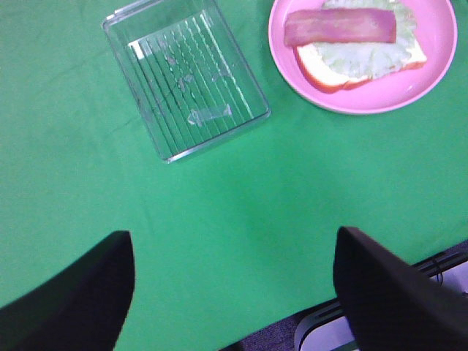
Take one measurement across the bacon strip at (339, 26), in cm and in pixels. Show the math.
True size ~ 12.5 cm
Edge pixels: (285, 28), (396, 24)
Size in pixels = sqrt((396 - 285)**2 + (28 - 24)**2) = 111 px
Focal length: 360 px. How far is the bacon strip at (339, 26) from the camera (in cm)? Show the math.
Depth = focal length * true size / size in pixels = 360 * 12.5 / 111 = 40.5 cm
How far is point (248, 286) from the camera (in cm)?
40.2
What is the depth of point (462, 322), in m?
0.067
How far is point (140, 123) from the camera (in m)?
0.450
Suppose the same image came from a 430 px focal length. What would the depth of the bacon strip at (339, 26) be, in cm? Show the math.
Depth = focal length * true size / size in pixels = 430 * 12.5 / 111 = 48.4 cm
